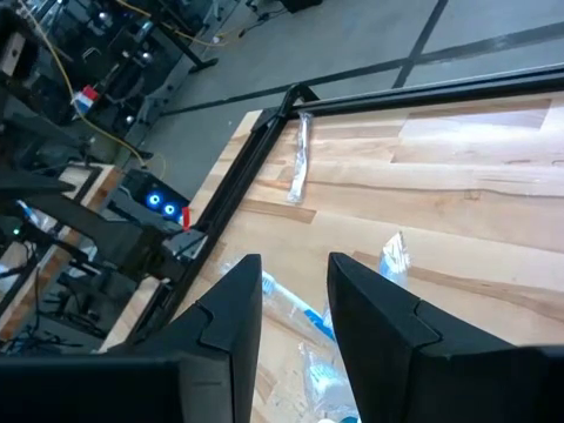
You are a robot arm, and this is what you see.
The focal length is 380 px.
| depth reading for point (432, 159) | 0.5 m |
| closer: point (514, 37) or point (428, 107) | Point (428, 107) |
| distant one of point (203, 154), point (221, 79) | Point (221, 79) |
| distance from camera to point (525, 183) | 0.4 m |
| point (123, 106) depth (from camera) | 4.4 m |
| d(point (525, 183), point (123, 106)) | 4.7 m |
